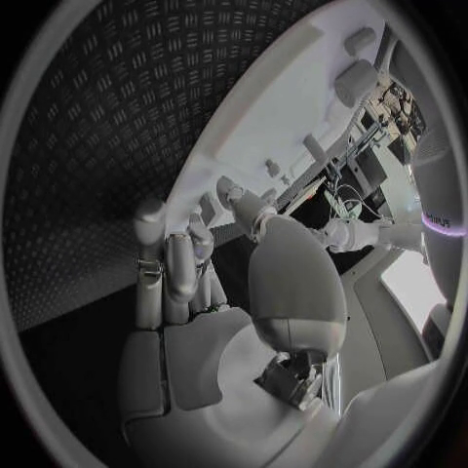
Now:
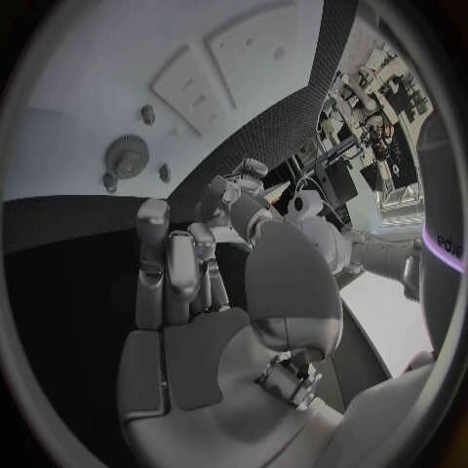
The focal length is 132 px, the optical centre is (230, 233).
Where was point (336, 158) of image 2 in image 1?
[365, 146]
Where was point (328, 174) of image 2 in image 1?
[358, 162]
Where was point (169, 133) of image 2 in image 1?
[283, 181]
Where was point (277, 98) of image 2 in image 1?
[329, 144]
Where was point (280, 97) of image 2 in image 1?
[331, 143]
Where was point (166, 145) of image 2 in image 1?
[279, 187]
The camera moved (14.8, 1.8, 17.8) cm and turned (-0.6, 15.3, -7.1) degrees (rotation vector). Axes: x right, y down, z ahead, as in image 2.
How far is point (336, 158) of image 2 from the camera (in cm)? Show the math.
Same point in image 1: (365, 146)
Lens distortion: too large to triangulate
Depth by eye ≈ 92.4 cm
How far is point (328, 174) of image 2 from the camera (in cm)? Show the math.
Same point in image 1: (358, 162)
Lens distortion: too large to triangulate
Depth by eye ≈ 94.1 cm
